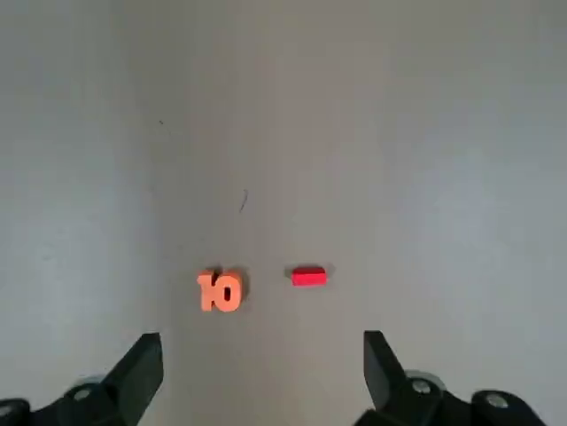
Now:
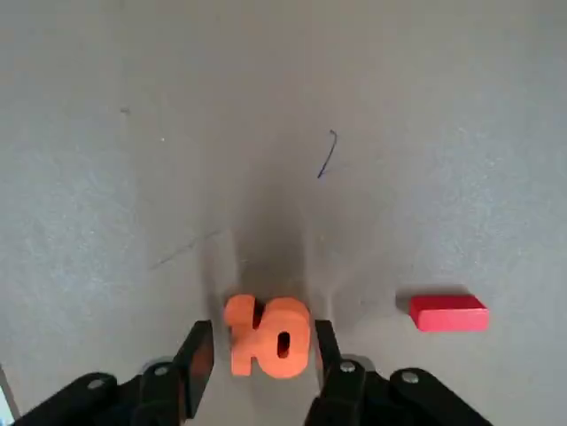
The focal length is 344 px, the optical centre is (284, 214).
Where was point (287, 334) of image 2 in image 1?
[229, 288]
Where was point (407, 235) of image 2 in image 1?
[285, 238]
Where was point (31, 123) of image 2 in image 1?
[105, 192]
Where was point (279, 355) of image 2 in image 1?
[225, 299]
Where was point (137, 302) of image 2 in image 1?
[155, 276]
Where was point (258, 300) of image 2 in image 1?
[215, 272]
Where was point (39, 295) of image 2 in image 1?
[106, 274]
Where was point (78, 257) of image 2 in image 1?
[125, 254]
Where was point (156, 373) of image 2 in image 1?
on the gripper
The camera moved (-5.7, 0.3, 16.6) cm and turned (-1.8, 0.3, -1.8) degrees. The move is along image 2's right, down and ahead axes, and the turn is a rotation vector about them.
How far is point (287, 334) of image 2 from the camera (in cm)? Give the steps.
Same point in image 1: (229, 288)
Lens distortion: small
Without the rotation = (229, 288) rotated by (1.8, -0.3, 1.8) degrees = (225, 275)
Disparity in x = 225 - 287 = -62 px
Pixels from centre = 225 - 284 = -59 px
Depth = (focal length * move right - pixels from centre * move ahead) / disparity = (344 * (-5.7) - (-59) * 16.6) / (-62) = (-1960.8 - (-979.4)) / (-62) = -981.4 / (-62) = 15.8 cm
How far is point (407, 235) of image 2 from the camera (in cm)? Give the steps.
Same point in image 1: (285, 238)
Lens distortion: small
Without the rotation = (285, 238) rotated by (1.8, -0.3, 1.8) degrees = (283, 227)
Disparity in x = 283 - 407 = -124 px
Pixels from centre = 283 - 284 = -1 px
Depth = (focal length * move right - pixels from centre * move ahead) / disparity = (344 * (-5.7) - (-1) * 16.6) / (-124) = (-1960.8 - (-16.6)) / (-124) = -1944.2 / (-124) = 15.7 cm
